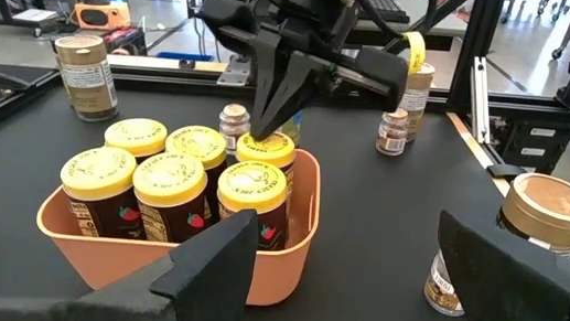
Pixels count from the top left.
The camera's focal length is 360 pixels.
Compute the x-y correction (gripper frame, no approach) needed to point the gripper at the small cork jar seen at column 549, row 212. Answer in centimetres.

In the gripper frame, pointing the fingers straight at the small cork jar seen at column 549, row 212 calls for a shift of 15.6 cm right and 5.9 cm down.

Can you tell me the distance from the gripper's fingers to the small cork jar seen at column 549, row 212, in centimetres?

The small cork jar seen at column 549, row 212 is 21.0 cm away.

